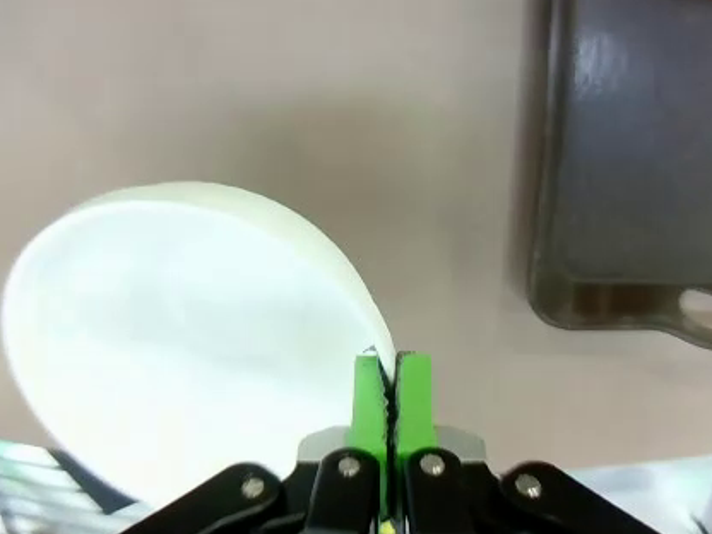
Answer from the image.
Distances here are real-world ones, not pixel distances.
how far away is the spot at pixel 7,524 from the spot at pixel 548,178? The distance is about 71.3 centimeters.
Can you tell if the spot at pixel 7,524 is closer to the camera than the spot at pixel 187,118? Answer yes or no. No
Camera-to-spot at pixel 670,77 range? The depth is 29.5 centimeters.
